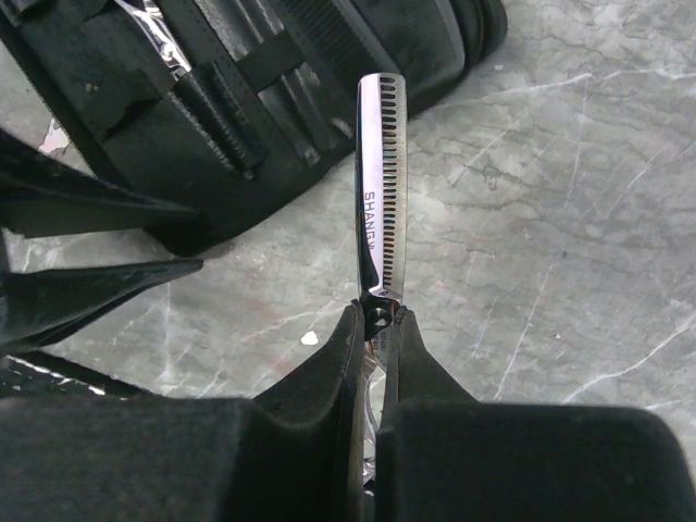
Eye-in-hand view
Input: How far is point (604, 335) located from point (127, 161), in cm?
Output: 28.3 centimetres
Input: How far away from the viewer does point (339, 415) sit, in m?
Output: 0.067 metres
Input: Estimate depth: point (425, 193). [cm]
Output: 25.3 centimetres
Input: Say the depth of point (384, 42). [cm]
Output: 22.6 centimetres
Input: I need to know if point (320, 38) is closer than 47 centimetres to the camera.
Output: Yes
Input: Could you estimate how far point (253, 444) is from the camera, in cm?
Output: 3.7 centimetres
